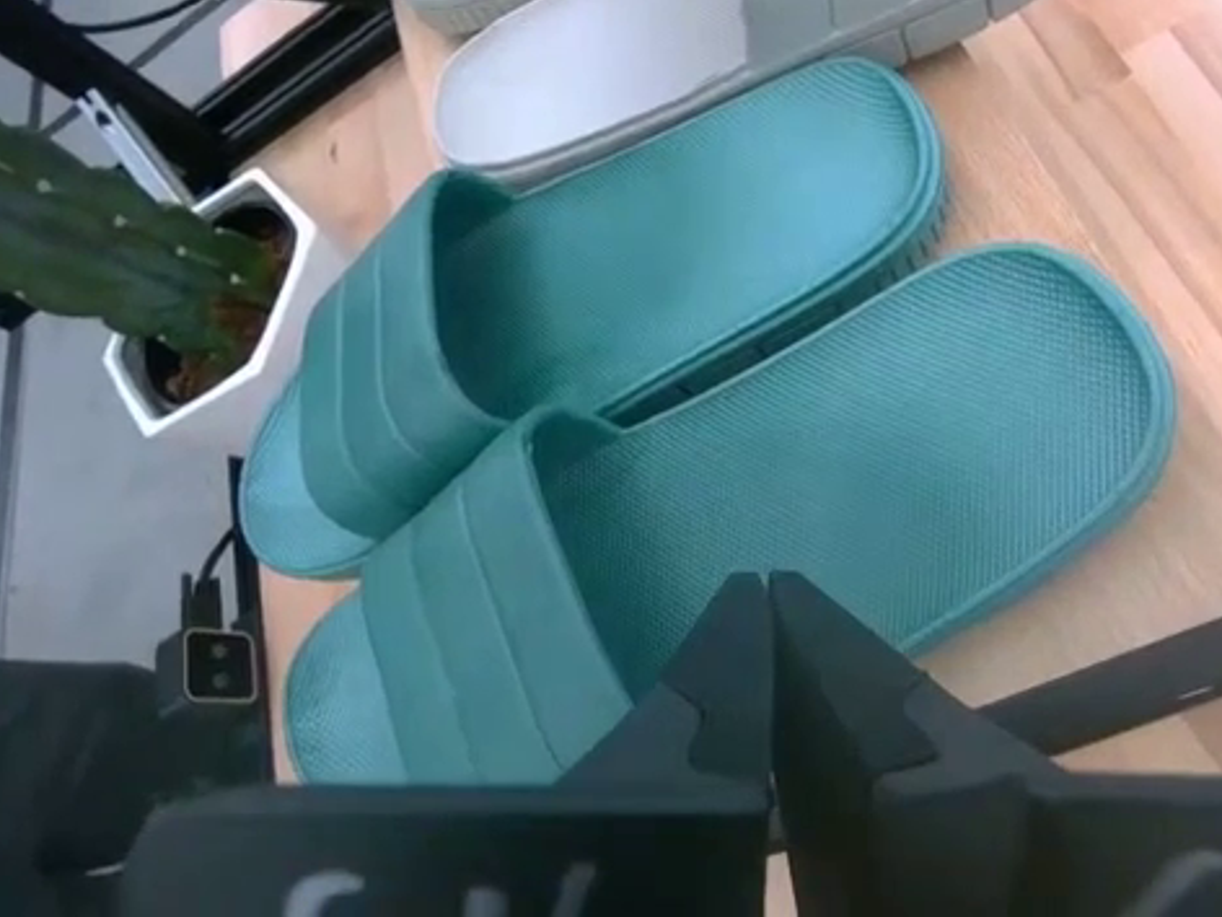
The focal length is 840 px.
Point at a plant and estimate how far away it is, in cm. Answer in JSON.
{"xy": [32, 226], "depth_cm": 33.4}
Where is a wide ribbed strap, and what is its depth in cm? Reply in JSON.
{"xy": [394, 428], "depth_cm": 23.8}
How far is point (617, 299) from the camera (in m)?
0.259
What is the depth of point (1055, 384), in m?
0.190
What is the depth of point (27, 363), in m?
2.548
